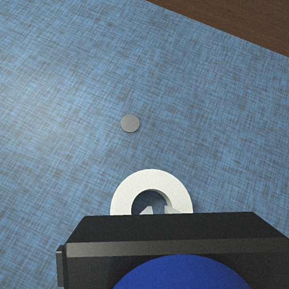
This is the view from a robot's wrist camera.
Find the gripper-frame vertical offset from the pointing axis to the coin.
6.9 cm up
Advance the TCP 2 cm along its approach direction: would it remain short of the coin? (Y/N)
Y
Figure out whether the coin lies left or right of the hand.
left
